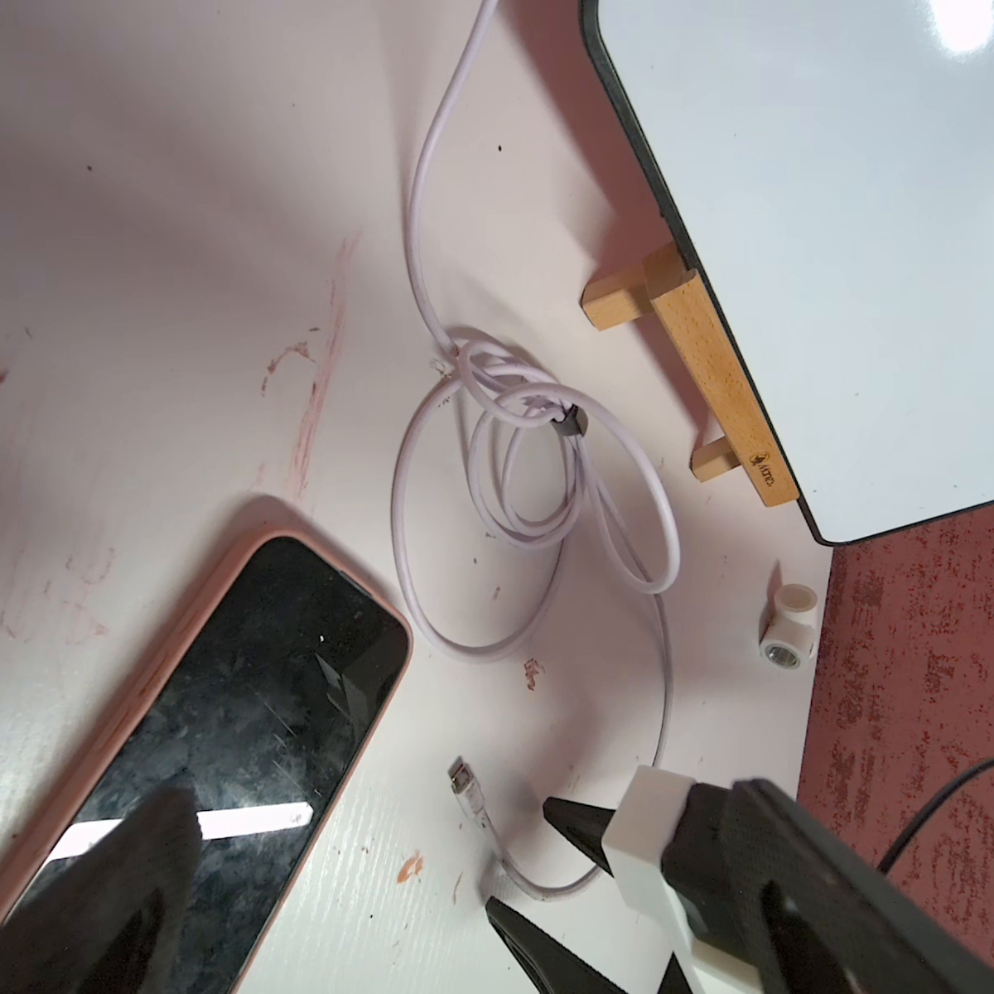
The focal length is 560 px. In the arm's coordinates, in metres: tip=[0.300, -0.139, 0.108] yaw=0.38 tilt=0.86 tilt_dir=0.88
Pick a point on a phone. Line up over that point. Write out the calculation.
Phone: pixel (245, 716)
Going straight down, the gripper lands at: (239, 662)
Gap right in the image ≈ 0.001 m
Gap up in the image ≈ -0.016 m
Image right, in the arm's axes = (cos(yaw), sin(yaw)) = (cos(0.38), sin(0.38)) = (0.929, 0.371)
Image up, in the arm's axes = (-sin(yaw), cos(yaw)) = (-0.371, 0.929)
Move = gap right × image right + gap up × image up = 0.001 × (0.929, 0.371) + (-0.016) × (-0.371, 0.929) = (0.007, -0.014) m
Goal = tip + move = (0.300, -0.139) + (0.007, -0.014) = (0.307, -0.153) m
Distance to move = √(0.007² + (-0.014)²) = 0.016 m
Already lined up (within 0.02 m)? 0.016 < 0.02, so yes
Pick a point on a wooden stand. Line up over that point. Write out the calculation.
Wooden stand: pixel (659, 287)
Going straight down, the gripper lands at: (239, 662)
Gap right in the image ≈ 0.167 m
Gap up in the image ≈ 0.117 m
Image right, in the arm's axes = (cos(yaw), sin(yaw)) = (cos(0.38), sin(0.38)) = (0.929, 0.371)
Image up, in the arm's axes = (-sin(yaw), cos(yaw)) = (-0.371, 0.929)
Move = gap right × image right + gap up × image up = 0.167 × (0.929, 0.371) + 0.117 × (-0.371, 0.929) = (0.112, 0.171) m
Goal = tip + move = (0.300, -0.139) + (0.112, 0.171) = (0.412, 0.032) m
Distance to move = √(0.112² + 0.171²) = 0.204 m
Already lined up (within 0.02 m)? 0.204 ≥ 0.02, so no
